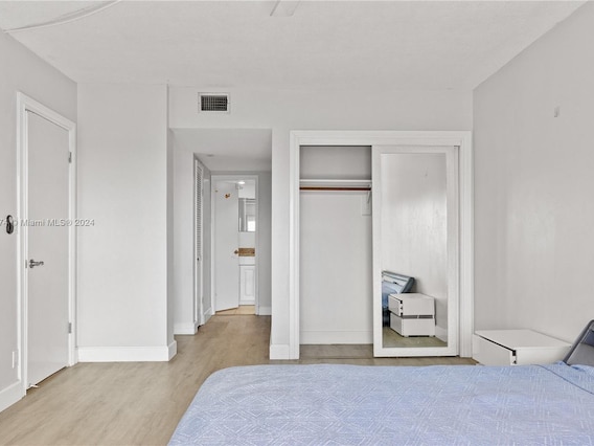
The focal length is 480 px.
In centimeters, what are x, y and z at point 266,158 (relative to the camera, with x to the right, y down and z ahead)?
(-40, -84, 624)

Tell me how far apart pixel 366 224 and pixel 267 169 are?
2.24 meters

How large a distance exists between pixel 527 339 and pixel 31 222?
365 cm

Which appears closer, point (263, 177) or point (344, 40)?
point (344, 40)

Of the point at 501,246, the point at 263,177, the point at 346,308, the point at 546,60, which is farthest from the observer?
the point at 263,177

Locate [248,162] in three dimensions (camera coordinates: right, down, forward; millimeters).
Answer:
(-663, -819, 6528)

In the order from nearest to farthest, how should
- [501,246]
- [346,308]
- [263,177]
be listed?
[501,246]
[346,308]
[263,177]

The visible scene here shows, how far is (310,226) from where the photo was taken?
5.18 metres

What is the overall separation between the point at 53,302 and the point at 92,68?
2.00m

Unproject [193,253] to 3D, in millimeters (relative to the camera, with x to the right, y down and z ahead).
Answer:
(-1245, 373, 5791)

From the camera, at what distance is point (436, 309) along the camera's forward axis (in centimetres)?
460

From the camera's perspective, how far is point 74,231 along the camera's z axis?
440 centimetres

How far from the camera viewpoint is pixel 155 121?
452 cm

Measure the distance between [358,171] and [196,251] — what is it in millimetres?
2210

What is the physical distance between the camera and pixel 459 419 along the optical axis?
176cm

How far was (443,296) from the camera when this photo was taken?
4624mm

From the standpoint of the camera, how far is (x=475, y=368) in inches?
96.6

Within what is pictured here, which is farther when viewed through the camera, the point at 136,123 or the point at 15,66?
the point at 136,123

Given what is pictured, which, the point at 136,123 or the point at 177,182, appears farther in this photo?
the point at 177,182

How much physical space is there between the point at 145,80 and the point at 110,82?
0.36 meters

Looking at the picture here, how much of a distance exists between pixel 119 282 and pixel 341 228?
7.57 ft

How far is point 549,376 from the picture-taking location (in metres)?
2.34

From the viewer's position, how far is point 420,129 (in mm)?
4681
